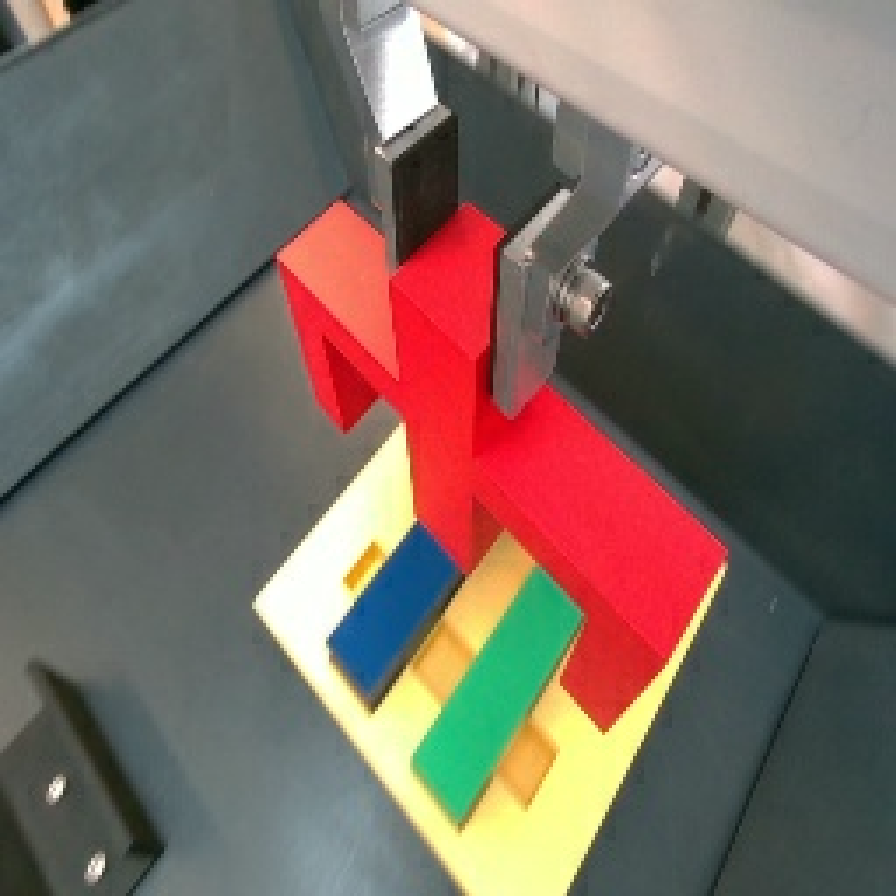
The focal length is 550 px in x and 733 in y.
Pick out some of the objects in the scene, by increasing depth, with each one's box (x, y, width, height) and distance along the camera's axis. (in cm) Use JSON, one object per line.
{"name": "green block", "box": [413, 570, 168, 252], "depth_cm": 31.1}
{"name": "yellow board", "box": [256, 427, 468, 469], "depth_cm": 31.4}
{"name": "blue block", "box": [329, 525, 133, 182], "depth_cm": 33.7}
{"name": "black metal bracket", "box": [0, 662, 161, 234], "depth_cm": 35.6}

